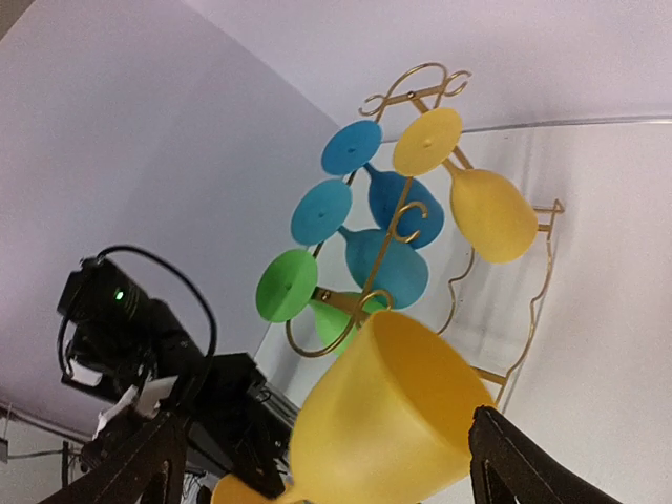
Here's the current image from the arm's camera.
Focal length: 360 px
- Which of the two, point x=126, y=18 or point x=617, y=406, is further from the camera?
[a] point x=617, y=406 [b] point x=126, y=18
- b
- What distance is point x=48, y=250 from the camera at?
[a] 24.3 inches [b] 48.2 inches
- a
- i need the depth for point x=162, y=375
[a] 5.1 inches [b] 10.0 inches
- b
- Relative to the camera, is point x=75, y=45 farther off than point x=444, y=125?
[a] No [b] Yes
- b
- Camera-to-point x=427, y=50 range?
[a] 43.6 inches [b] 23.8 inches
- b
- Kindly provide the distance between point x=75, y=45 and point x=617, y=406.
[a] 46.3 inches [b] 97.6 inches
- a
- distance point x=427, y=50 and point x=48, y=250
[a] 34.8 inches [b] 20.2 inches
- a
- What's the length of the vector from point x=162, y=375 to point x=444, y=125?
[a] 12.2 inches [b] 53.5 inches [c] 25.6 inches
- a
